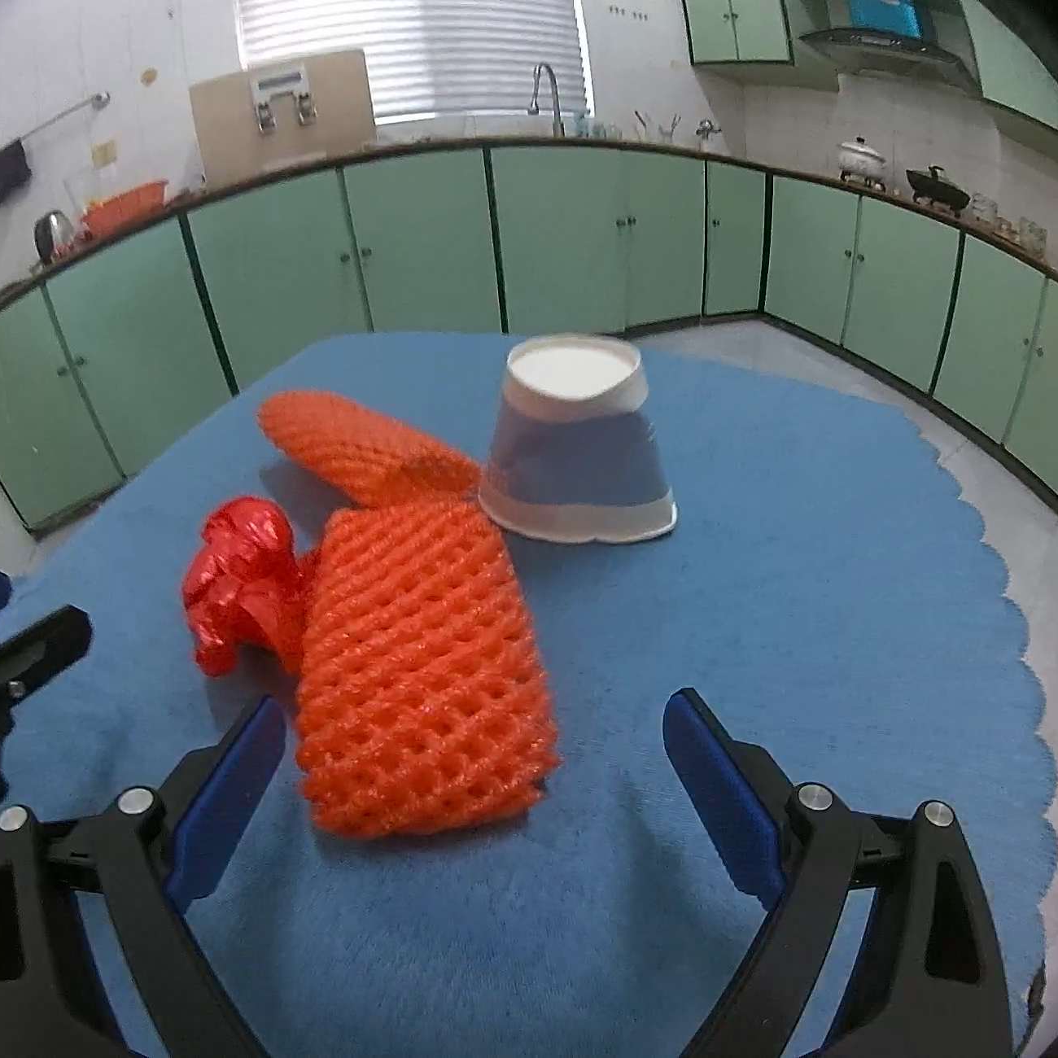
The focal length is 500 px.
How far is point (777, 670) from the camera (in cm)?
14.5
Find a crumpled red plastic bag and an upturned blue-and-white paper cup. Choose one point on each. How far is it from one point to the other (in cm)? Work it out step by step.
Crumpled red plastic bag: pixel (242, 586), depth ≈ 15.6 cm
Upturned blue-and-white paper cup: pixel (575, 448), depth ≈ 16.8 cm
Offset in the image plane ≈ 12.3 cm
Depth offset = 16.8 − 15.6 = 1.2 cm
Distance = √(offset in the image plane² + depth offset²) = √(12.3² + 1.2²) = 12.4 cm
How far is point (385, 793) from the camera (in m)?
0.106
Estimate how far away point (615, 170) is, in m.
1.242
